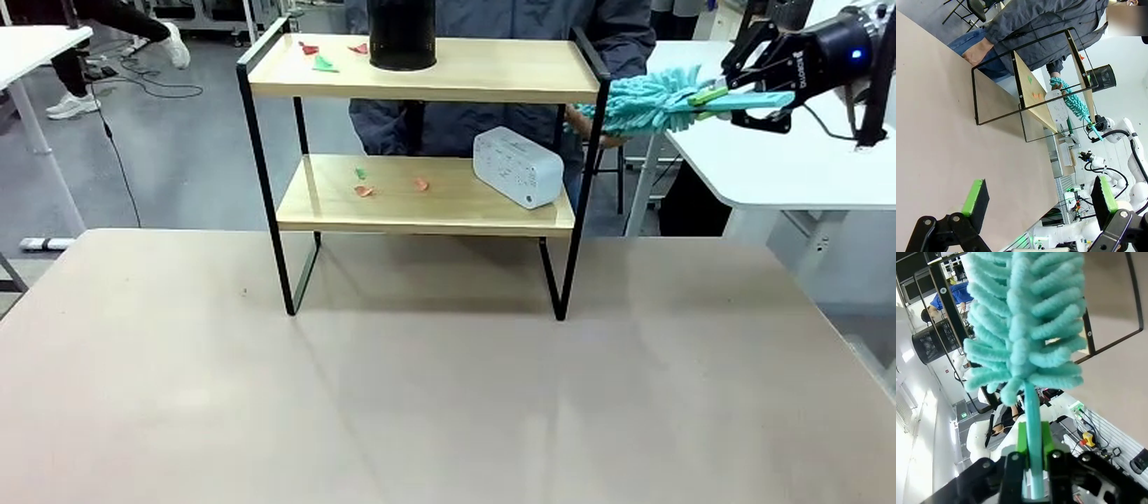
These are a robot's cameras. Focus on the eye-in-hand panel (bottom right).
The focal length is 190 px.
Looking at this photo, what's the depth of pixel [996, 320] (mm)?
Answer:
about 114 mm
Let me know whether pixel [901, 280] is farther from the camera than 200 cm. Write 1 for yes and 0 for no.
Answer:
1
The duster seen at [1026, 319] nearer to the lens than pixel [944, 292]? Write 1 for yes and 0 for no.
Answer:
1
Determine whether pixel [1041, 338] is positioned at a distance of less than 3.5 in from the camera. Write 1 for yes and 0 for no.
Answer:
0
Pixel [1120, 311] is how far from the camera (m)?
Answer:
about 0.370 m
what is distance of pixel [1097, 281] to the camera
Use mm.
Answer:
about 386 mm
